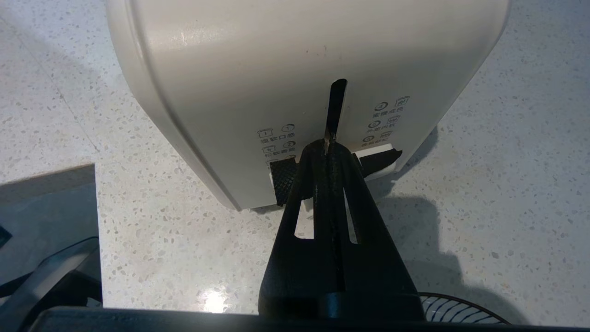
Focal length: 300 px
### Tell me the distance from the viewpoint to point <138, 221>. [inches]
8.9in

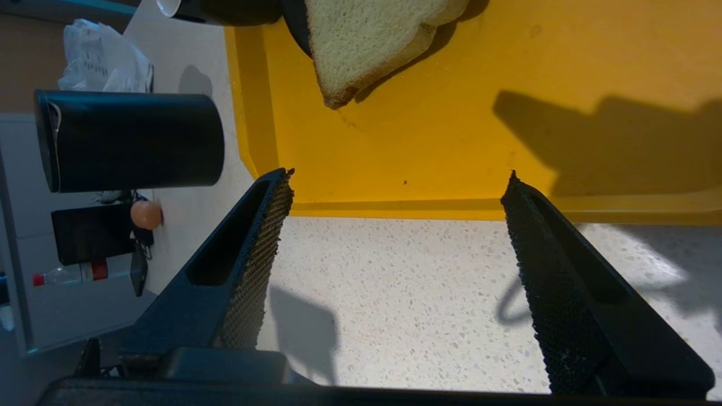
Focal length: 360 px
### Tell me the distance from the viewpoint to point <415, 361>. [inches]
11.3in

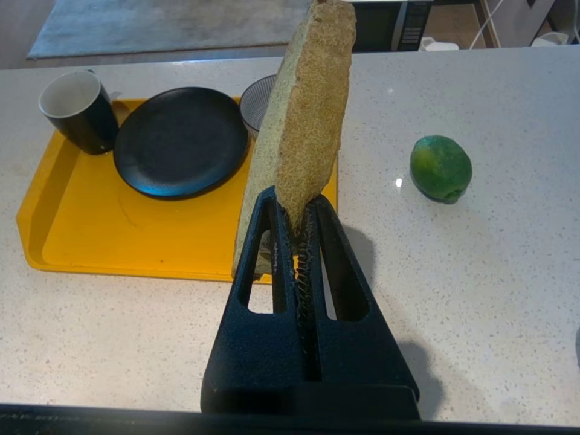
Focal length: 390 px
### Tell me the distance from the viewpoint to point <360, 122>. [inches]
22.9in

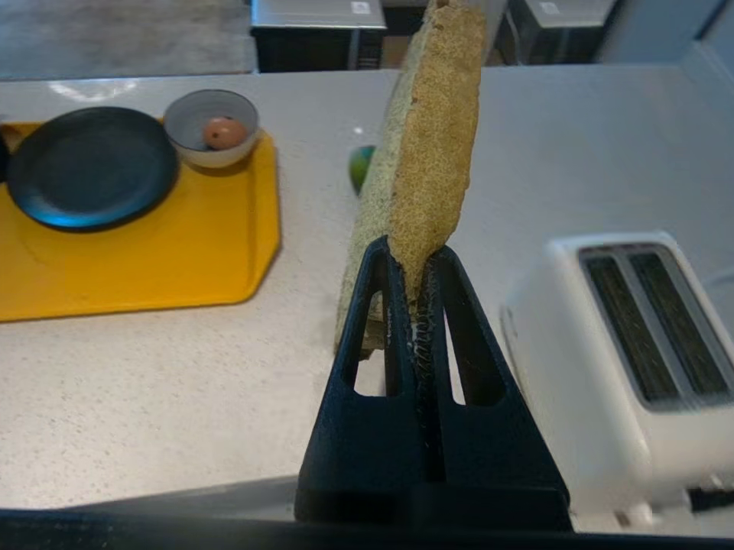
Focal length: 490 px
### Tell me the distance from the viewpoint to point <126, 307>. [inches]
20.8in

